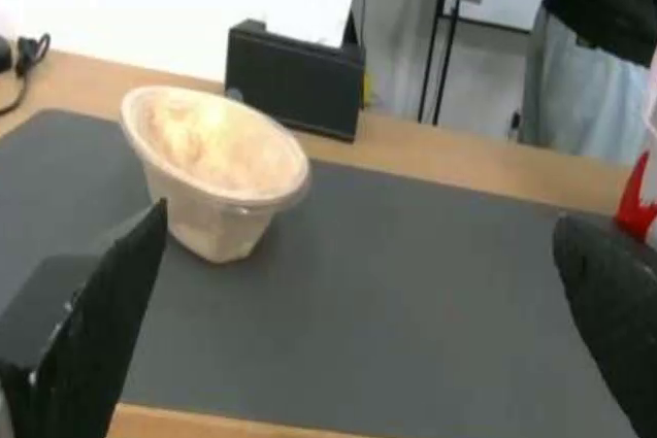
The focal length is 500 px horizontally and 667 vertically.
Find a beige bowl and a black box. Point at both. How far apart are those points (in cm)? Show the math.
Beige bowl: pixel (226, 167), depth ~ 49.7 cm
Black box: pixel (305, 85), depth ~ 72.9 cm
Gap across the image ~ 13.4 cm
Depth gap = 72.9 - 49.7 = 23.2 cm
Straight-line distance = sqrt(gap across the image**2 + depth gap**2) = sqrt(13.4**2 + 23.2**2) = 26.8 cm
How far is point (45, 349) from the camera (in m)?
0.080
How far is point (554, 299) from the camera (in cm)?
47.1
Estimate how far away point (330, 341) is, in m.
0.372
